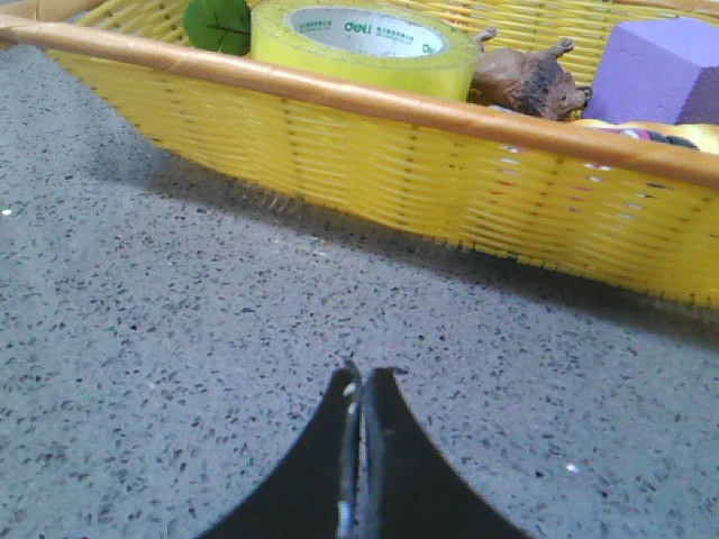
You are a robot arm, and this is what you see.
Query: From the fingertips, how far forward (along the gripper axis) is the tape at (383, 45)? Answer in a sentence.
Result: The tape at (383, 45) lies ahead of the gripper tips, along the gripper axis, by 229 mm.
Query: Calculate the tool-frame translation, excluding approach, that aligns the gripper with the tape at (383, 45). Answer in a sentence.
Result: Relative to where the gripper currently aims, the tape at (383, 45) lies 14 mm right and 74 mm up.
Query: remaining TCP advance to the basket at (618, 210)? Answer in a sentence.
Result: The along-axis distance from the fingertips to the basket at (618, 210) works out to 68 mm.
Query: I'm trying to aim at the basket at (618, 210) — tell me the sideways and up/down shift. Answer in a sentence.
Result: In the wrist camera view, aligning the jaws with the basket at (618, 210) takes a move of 80 mm right and 24 mm up.
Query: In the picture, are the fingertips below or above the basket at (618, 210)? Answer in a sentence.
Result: The fingertips appear below the basket at (618, 210) in the picture.
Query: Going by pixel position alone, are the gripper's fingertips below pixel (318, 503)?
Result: No.
